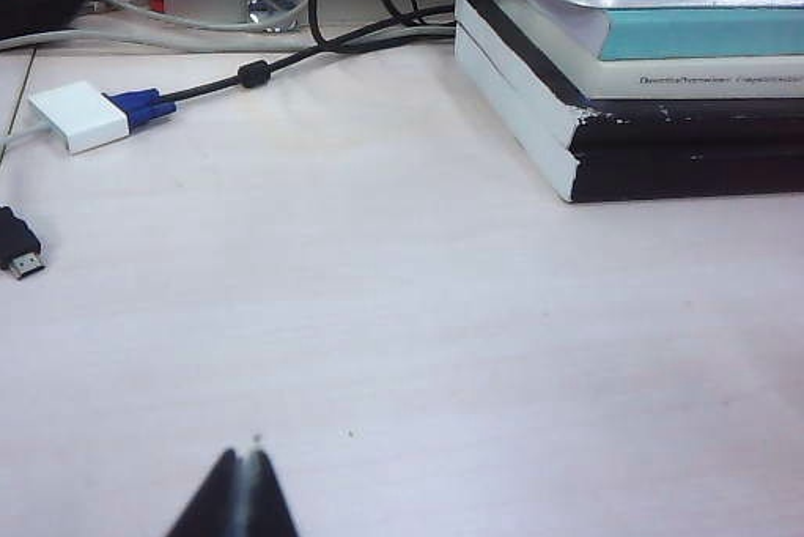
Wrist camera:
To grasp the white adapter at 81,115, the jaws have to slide left.
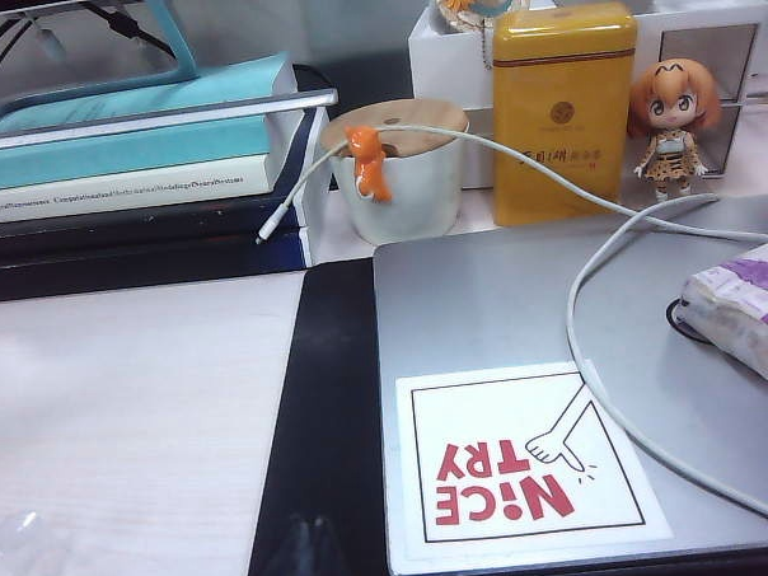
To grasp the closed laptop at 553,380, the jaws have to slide right.
